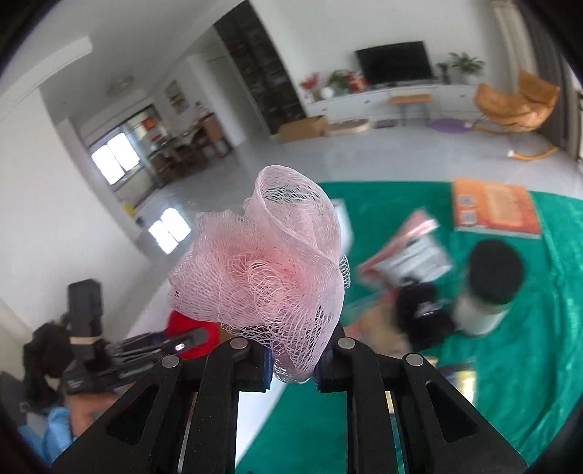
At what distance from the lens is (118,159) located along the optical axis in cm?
378.3

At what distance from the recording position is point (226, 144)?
4.082 m

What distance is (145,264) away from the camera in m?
1.910

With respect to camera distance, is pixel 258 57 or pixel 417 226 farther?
pixel 258 57

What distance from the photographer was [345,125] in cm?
245.3

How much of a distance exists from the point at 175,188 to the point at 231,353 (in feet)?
14.877

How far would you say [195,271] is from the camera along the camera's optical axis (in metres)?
0.102

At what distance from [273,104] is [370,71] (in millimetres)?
1557

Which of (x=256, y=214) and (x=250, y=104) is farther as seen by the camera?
(x=250, y=104)

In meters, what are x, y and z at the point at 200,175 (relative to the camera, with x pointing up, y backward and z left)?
(1.169, -3.702, 1.556)

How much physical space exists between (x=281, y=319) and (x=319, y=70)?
130.25 inches

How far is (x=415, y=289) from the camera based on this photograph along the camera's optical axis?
0.845ft

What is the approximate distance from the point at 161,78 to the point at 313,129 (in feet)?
12.720

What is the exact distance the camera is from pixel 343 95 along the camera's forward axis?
94.76 inches

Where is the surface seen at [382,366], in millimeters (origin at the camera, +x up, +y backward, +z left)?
(-47, -70, -35)

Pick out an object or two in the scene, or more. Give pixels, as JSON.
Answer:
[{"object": "black-lidded cup", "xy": [490, 288]}, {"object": "green tablecloth", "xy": [517, 372]}, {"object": "pink mesh bath pouf", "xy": [262, 270]}, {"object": "orange book", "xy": [493, 208]}]

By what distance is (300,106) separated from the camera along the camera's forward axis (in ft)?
9.245

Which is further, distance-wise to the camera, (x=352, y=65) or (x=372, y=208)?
(x=352, y=65)
